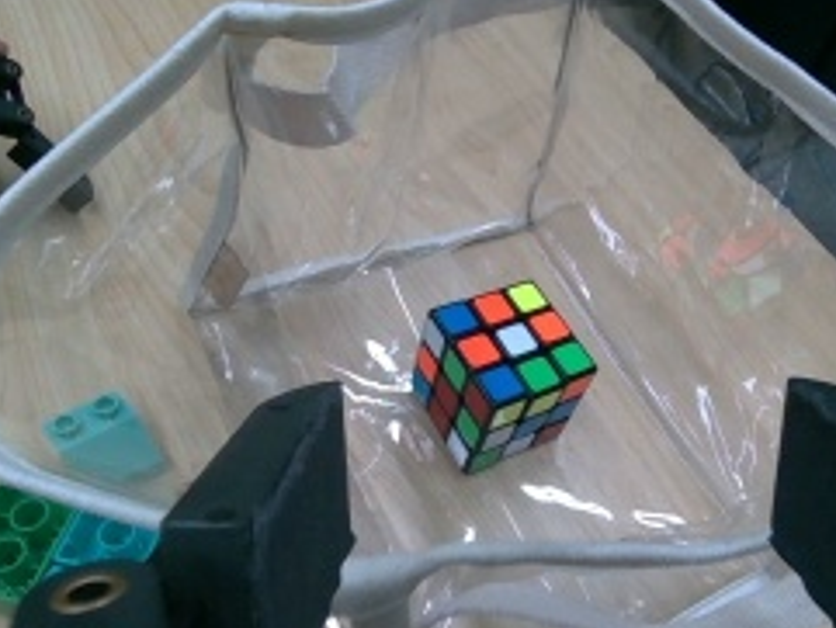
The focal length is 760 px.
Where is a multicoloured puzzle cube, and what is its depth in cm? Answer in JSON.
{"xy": [508, 369], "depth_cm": 31.5}
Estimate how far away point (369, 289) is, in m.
0.398
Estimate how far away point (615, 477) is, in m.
0.364
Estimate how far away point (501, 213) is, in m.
0.438
